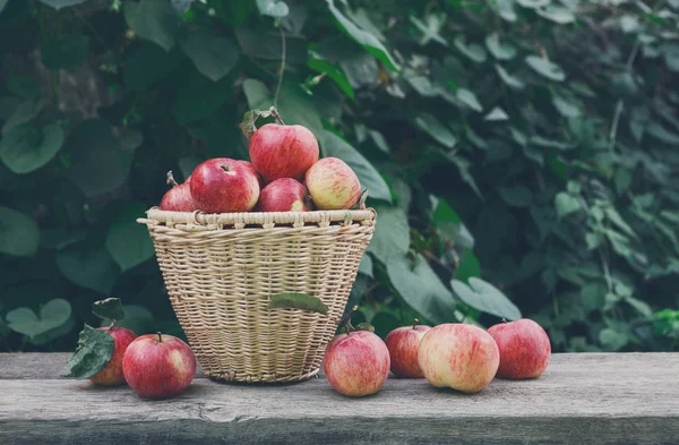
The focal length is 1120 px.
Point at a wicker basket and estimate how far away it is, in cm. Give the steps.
Pixel: (248, 280)
Endpoints: (169, 289), (354, 277)
Span in the image = √((354 − 169)² + (289 − 277)²) = 185 px
Physical span ≈ 19.0 cm
Depth = focal length × physical span / span in the image = 1120 × 19.0 / 185 = 115.0 cm
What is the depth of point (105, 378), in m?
1.19
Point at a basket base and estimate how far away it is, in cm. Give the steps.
Pixel: (258, 378)
Endpoints: (207, 377), (317, 373)
Span in the image = √((317 − 207)² + (377 − 373)²) = 110 px
Physical span ≈ 11.6 cm
Depth = focal length × physical span / span in the image = 1120 × 11.6 / 110 = 118.1 cm
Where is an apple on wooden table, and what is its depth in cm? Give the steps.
Pixel: (458, 357)
Endpoints: (418, 349), (498, 365)
Span in the image = √((498 − 418)² + (365 − 349)²) = 82 px
Physical span ≈ 8.3 cm
Depth = focal length × physical span / span in the image = 1120 × 8.3 / 82 = 113.4 cm
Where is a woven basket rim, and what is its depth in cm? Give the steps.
Pixel: (259, 217)
Endpoints: (148, 217), (375, 215)
Span in the image = √((375 − 148)² + (217 − 215)²) = 227 px
Physical span ≈ 22.3 cm
Depth = focal length × physical span / span in the image = 1120 × 22.3 / 227 = 110.0 cm
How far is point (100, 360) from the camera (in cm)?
116.4
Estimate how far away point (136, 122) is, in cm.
157.2
